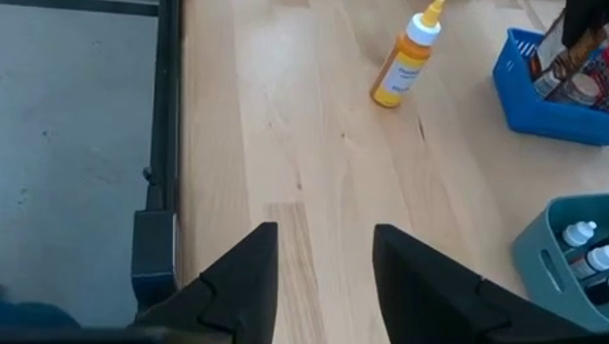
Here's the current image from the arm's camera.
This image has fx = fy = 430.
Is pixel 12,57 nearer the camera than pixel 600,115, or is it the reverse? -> pixel 600,115
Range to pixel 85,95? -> 53.2 inches
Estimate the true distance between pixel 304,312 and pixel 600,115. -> 14.0 inches
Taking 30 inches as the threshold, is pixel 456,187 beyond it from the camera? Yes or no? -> no
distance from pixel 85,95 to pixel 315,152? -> 48.0 inches
